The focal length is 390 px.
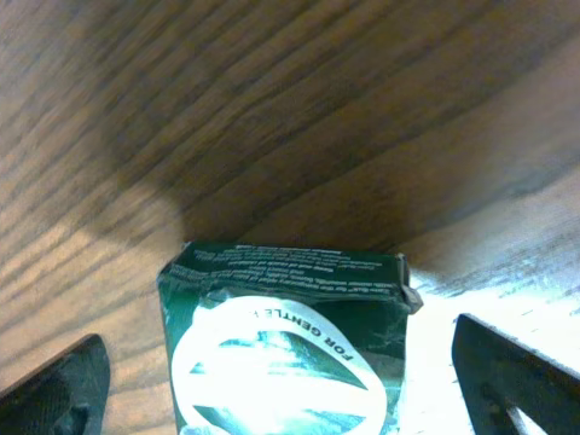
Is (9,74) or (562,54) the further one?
(9,74)

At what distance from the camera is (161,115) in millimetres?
109

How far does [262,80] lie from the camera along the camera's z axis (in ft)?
0.34

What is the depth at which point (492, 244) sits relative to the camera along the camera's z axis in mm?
106

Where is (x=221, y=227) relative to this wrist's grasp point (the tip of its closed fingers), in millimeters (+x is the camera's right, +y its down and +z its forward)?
(-15, -31, 22)

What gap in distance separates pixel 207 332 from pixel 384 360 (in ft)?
0.13

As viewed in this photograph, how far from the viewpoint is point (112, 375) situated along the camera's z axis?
0.14m

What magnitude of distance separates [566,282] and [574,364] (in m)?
0.03

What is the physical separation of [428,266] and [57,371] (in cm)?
9.3

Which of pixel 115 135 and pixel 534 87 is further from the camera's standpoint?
pixel 115 135

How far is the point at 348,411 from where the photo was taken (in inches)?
3.31

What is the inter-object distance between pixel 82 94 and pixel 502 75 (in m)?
0.11

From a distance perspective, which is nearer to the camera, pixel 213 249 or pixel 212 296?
pixel 212 296

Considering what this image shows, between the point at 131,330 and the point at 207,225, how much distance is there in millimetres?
51

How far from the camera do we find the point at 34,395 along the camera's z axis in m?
0.07

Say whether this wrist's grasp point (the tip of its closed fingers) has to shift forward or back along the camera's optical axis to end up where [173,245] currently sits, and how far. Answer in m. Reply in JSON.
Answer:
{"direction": "forward", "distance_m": 0.027}

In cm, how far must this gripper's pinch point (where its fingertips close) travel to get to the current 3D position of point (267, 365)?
1.0

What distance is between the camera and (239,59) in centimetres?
10.2

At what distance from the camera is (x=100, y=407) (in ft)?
0.29

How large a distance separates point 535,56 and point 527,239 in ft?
0.15

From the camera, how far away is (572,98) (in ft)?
0.30

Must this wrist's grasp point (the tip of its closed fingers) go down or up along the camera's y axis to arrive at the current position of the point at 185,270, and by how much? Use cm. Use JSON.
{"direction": "up", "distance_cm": 2.2}

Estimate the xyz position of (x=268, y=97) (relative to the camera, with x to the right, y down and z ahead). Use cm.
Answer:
(-0.6, -3.2, 10.3)

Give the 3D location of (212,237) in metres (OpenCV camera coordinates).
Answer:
(-0.024, 0.006, 0.118)

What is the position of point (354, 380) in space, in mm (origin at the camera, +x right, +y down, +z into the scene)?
(13, 34, 82)
